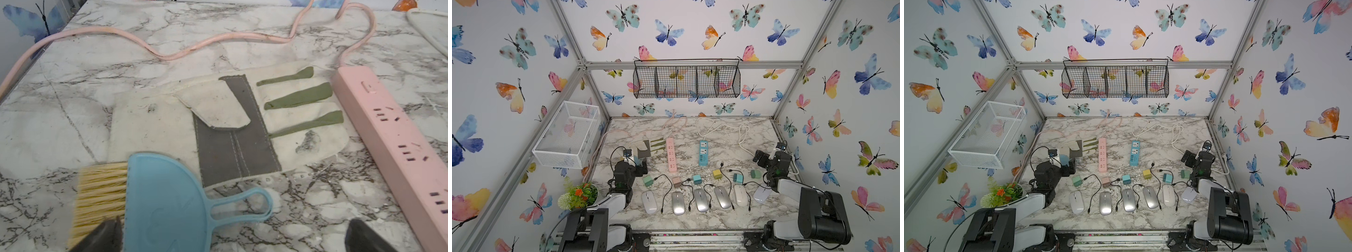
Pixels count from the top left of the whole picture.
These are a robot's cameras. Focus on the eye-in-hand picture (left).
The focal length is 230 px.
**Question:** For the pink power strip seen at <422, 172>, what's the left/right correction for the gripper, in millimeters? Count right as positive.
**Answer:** 166

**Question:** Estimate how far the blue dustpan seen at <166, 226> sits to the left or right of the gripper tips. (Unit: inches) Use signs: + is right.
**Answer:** -1.9

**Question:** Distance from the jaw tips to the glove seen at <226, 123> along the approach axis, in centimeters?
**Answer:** 14.4

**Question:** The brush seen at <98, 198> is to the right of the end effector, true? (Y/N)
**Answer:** N

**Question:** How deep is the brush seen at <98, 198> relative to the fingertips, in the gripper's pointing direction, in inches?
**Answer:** 2.7

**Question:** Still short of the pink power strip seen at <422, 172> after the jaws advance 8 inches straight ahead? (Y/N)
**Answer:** N

